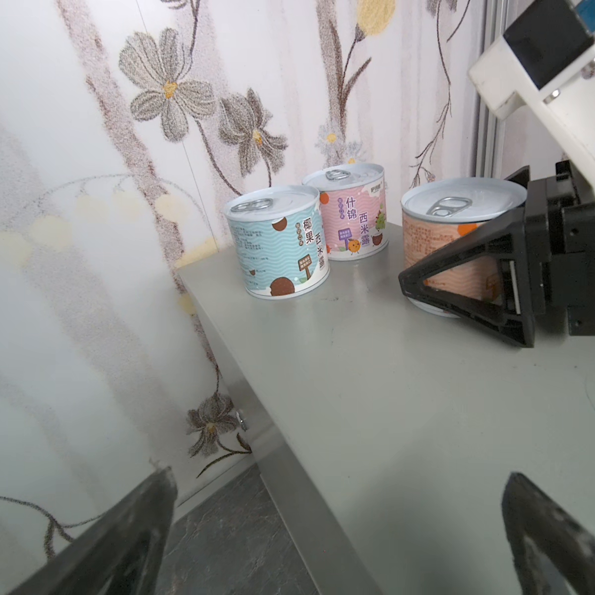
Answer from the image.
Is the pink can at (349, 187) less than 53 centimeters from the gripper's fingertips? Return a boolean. true
